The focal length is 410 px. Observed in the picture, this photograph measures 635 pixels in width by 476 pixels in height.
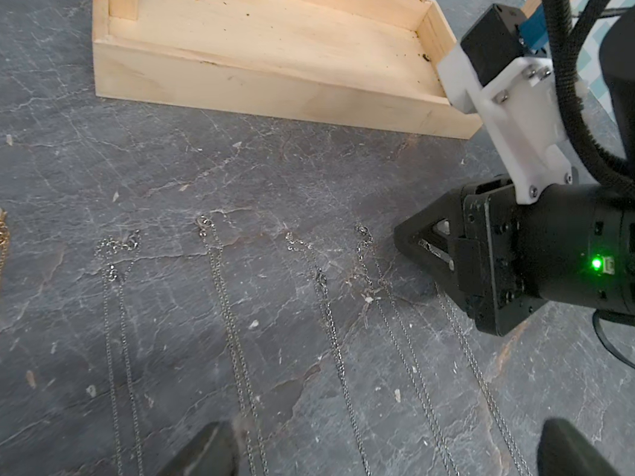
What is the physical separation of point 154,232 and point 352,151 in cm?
15.1

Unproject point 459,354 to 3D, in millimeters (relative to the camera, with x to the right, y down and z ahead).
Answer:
(94, 71, 257)

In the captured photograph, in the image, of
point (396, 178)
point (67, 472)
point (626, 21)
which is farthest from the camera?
point (396, 178)

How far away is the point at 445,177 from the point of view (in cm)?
33.8

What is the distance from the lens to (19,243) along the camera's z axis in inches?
8.08

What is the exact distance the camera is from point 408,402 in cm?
23.0

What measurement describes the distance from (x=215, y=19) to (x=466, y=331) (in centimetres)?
28.6

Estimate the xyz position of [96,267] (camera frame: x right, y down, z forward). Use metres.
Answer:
(-0.102, 0.013, 0.211)

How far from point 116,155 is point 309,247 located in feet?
0.383

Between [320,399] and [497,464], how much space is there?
0.374ft

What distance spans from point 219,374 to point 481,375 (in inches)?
6.41

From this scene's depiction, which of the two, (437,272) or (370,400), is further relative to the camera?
(437,272)

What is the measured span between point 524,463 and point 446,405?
0.199 feet

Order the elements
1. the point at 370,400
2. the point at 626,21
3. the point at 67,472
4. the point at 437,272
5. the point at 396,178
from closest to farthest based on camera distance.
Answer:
the point at 626,21
the point at 67,472
the point at 370,400
the point at 437,272
the point at 396,178

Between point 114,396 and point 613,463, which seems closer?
point 114,396

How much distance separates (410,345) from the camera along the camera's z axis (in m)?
0.248

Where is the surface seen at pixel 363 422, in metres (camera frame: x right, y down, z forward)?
(0.026, 0.091, 0.217)

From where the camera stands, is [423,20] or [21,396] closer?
[21,396]

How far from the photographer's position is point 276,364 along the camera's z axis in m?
0.217

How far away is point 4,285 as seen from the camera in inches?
7.71

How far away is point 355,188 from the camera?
0.293m

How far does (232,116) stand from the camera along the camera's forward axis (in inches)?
11.18

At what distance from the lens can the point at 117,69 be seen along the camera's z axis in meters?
0.242
